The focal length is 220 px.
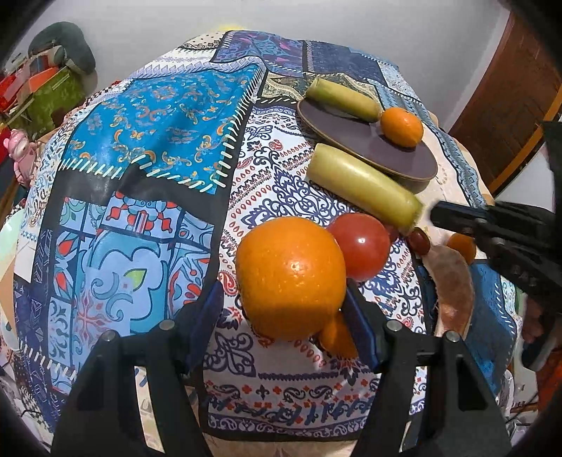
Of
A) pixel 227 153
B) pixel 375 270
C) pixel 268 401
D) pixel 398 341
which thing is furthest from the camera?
pixel 227 153

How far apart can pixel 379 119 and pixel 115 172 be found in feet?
1.095

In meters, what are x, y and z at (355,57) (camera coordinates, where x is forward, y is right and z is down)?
(0.414, 0.195, -0.442)

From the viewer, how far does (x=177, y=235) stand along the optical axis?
0.424ft

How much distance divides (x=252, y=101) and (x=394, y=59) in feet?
5.024

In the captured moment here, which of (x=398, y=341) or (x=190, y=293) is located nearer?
(x=398, y=341)

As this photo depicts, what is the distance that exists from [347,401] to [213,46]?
0.564 meters

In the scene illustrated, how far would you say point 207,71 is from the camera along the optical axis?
0.892 ft

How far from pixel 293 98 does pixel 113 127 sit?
234 mm

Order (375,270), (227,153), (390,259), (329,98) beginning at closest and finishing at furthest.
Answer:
(375,270) < (390,259) < (227,153) < (329,98)

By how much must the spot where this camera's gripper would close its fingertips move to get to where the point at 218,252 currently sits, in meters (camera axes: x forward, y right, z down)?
(0.011, -0.042, -0.017)

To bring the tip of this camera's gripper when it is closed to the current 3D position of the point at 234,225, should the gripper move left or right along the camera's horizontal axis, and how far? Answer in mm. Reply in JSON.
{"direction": "left", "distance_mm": 34}

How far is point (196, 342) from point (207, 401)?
56 mm

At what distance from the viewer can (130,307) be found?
0.358ft

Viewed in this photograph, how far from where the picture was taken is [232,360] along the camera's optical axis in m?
0.097

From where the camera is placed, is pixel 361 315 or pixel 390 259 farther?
pixel 390 259

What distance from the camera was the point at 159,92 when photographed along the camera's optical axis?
19.5 centimetres

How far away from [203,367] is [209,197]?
0.126 m

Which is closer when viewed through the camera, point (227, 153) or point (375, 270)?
point (375, 270)

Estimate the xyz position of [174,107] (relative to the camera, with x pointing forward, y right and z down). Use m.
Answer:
(0.188, -0.116, -0.130)

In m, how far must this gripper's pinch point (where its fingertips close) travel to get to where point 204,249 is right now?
0.053

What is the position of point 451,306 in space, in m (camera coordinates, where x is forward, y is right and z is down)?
(0.128, 0.141, 0.066)

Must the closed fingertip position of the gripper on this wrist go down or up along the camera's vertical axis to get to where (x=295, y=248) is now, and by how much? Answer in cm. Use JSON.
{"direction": "up", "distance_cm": 2.6}

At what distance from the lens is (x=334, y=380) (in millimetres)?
104

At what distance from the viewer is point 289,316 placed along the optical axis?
0.086 m

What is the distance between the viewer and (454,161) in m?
0.283

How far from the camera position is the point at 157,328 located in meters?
0.068
